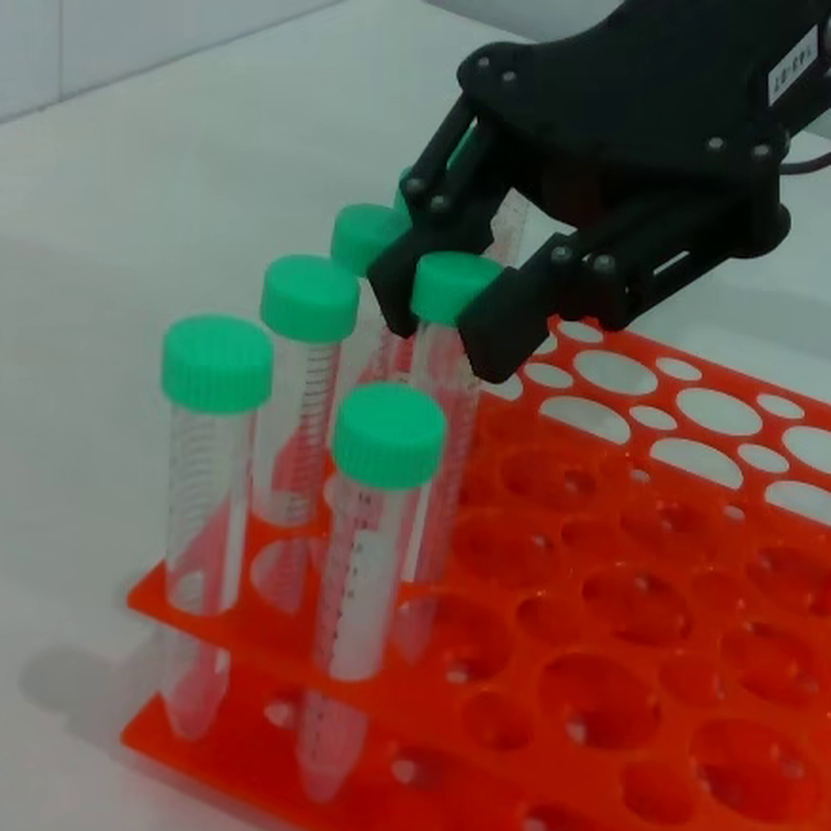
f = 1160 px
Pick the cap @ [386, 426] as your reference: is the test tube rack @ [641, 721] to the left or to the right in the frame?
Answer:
right
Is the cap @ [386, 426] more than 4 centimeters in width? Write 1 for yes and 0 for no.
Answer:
0
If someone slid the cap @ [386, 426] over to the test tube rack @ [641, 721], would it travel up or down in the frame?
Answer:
down
